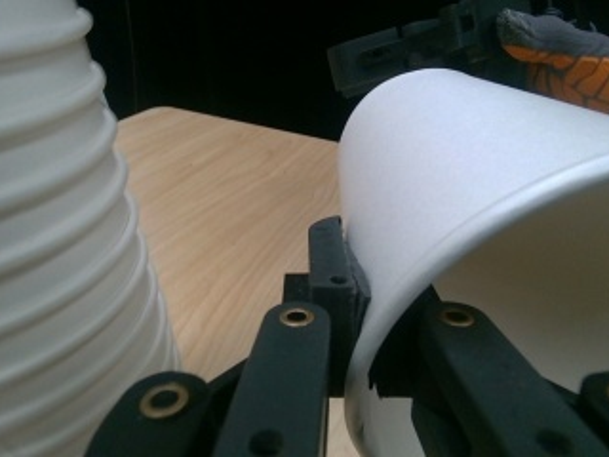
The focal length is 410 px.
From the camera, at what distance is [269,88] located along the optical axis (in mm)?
1257

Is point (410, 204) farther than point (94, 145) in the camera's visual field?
No

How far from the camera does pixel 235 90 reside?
1.36 meters

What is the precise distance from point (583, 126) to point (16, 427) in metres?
0.14

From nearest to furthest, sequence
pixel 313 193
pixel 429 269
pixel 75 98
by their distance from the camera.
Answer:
pixel 429 269 < pixel 75 98 < pixel 313 193

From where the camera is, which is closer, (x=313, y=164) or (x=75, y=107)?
(x=75, y=107)

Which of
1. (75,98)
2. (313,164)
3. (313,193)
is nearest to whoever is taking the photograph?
(75,98)

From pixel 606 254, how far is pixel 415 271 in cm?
9.0

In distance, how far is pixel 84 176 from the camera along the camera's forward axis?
10.2 cm

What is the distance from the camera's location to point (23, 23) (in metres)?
0.08

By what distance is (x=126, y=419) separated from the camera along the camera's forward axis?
0.06 meters

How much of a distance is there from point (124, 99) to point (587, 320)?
1.54m

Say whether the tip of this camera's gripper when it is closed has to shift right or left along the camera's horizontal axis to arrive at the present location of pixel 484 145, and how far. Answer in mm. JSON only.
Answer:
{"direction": "right", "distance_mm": 24}

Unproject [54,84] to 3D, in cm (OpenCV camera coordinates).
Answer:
(-5.6, -3.2, 9.2)

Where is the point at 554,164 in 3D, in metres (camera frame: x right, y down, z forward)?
(0.039, -0.010, 0.064)

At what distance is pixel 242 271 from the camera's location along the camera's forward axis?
32.2 cm

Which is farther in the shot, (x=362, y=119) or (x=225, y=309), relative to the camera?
(x=225, y=309)

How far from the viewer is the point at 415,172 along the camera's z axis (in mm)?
87

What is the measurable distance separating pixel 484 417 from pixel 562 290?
0.11 m

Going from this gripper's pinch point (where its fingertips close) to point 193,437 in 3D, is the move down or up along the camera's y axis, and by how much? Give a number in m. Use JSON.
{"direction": "down", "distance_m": 0.019}

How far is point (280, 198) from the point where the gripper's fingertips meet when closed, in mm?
304

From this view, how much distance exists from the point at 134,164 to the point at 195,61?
1041mm

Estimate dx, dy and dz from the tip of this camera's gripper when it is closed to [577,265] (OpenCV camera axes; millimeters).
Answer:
(79, 5, 20)

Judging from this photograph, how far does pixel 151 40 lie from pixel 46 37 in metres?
1.42

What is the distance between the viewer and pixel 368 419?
0.273 ft

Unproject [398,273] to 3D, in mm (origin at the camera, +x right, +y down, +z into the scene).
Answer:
(17, 8, 73)

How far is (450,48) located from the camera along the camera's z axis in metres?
0.23
